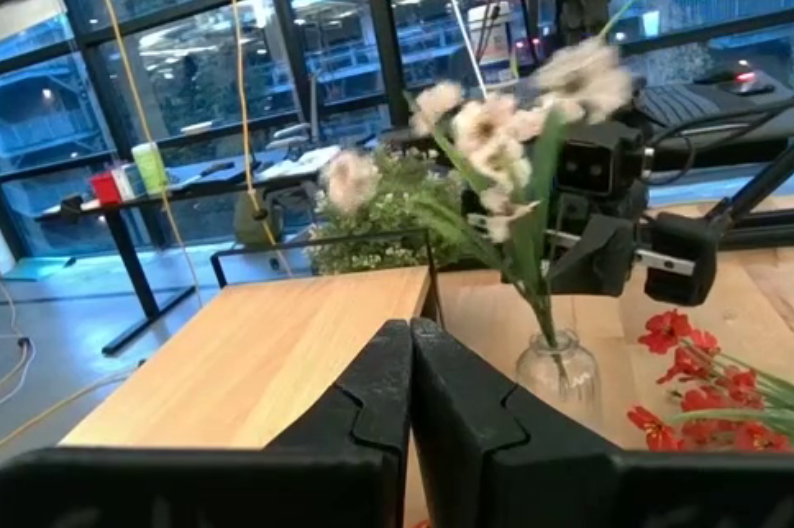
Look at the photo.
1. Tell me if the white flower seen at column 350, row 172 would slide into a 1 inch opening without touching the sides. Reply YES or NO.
NO
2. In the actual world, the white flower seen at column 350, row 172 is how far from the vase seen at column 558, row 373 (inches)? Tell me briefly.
Roughly 11 inches in a straight line.
